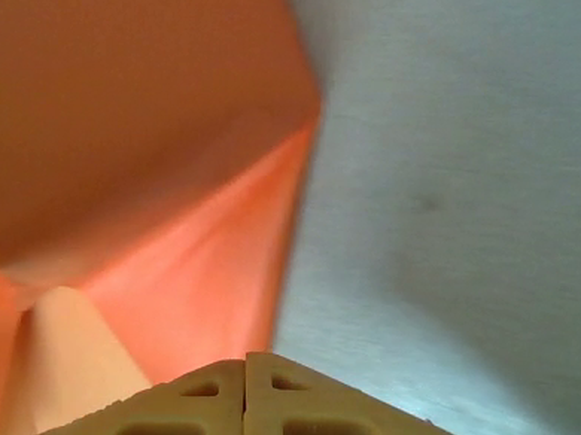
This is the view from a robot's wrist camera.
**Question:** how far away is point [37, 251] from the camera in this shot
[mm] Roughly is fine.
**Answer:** 85 millimeters

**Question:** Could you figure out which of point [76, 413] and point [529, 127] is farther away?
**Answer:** point [76, 413]

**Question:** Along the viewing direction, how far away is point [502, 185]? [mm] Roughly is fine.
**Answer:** 89 millimeters

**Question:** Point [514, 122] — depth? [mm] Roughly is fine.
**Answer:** 86 millimeters

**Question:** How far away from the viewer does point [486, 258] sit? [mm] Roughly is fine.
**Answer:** 94 millimeters

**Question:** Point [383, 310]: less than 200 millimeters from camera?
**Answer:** yes

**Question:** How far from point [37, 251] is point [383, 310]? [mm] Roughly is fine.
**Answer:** 60 millimeters

